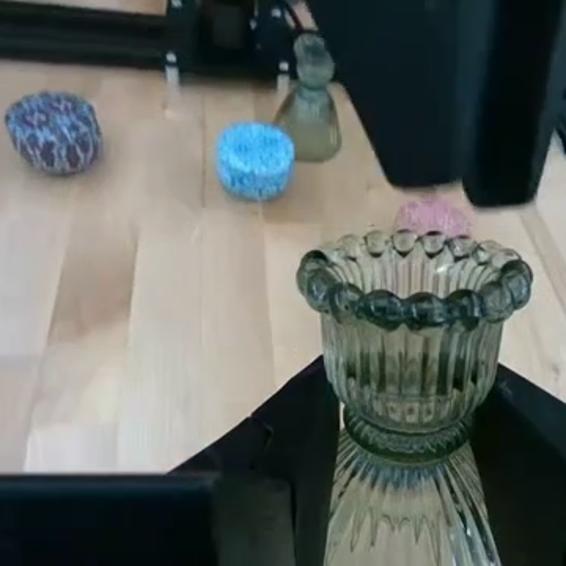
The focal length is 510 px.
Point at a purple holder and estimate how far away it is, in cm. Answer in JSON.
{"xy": [54, 129], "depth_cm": 38.0}
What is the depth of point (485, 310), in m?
0.080
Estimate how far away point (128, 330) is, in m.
0.340
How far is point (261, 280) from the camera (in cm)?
38.4
